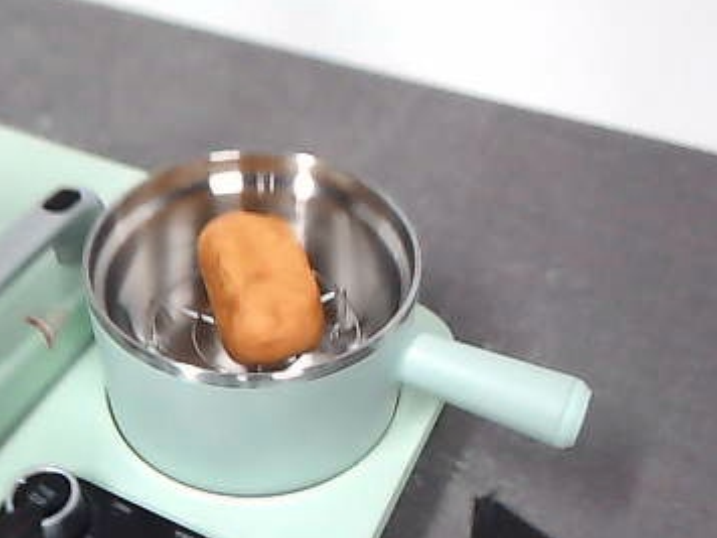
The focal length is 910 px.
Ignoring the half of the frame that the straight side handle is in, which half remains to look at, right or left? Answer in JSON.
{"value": "left"}
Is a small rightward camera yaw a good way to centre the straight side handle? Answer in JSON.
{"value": "yes"}
